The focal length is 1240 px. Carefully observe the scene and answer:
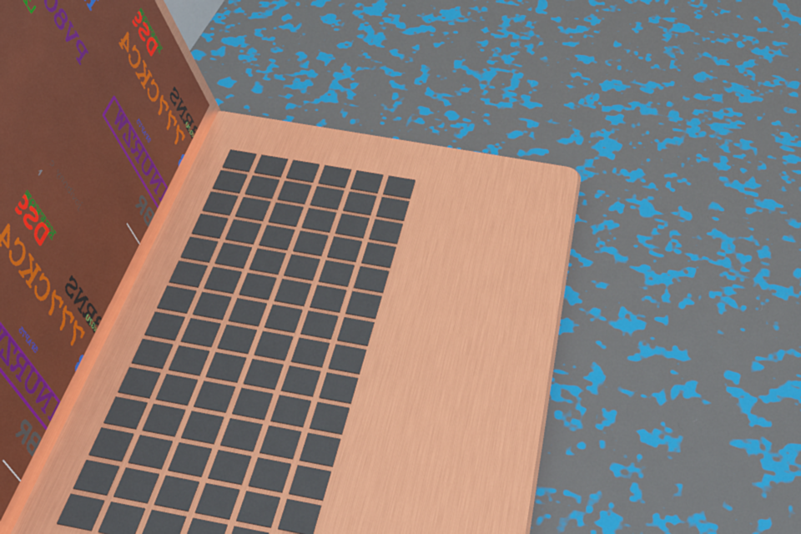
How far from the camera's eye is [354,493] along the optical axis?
563 millimetres

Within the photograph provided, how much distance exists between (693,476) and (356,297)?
0.629 ft

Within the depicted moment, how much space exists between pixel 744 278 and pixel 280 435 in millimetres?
279

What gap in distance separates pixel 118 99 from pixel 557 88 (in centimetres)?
29.4

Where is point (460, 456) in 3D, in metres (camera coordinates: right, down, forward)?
(0.028, 0.089, 0.580)

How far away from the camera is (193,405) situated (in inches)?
23.41

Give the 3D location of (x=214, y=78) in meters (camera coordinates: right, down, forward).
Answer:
(-0.119, -0.121, 0.796)

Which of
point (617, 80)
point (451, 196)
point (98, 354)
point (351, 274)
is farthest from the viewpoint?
point (617, 80)

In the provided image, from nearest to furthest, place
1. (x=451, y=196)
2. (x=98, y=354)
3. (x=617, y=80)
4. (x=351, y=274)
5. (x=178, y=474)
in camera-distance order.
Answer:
1. (x=178, y=474)
2. (x=98, y=354)
3. (x=351, y=274)
4. (x=451, y=196)
5. (x=617, y=80)

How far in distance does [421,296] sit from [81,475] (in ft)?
0.645

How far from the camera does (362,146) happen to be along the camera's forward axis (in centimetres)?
73.6

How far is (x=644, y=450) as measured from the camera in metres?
0.603

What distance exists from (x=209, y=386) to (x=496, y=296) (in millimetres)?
159

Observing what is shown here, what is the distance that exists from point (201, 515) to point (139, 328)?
0.118 metres

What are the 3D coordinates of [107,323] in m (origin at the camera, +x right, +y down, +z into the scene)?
(-0.148, 0.028, 0.624)

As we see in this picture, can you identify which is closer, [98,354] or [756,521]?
[756,521]

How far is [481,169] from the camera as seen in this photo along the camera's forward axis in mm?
726

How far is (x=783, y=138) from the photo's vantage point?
2.556 ft

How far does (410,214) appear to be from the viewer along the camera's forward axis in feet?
2.284

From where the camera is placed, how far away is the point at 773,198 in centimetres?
73.8

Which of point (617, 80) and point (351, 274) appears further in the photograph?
point (617, 80)

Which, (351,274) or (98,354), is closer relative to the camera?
(98,354)

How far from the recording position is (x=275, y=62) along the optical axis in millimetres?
811
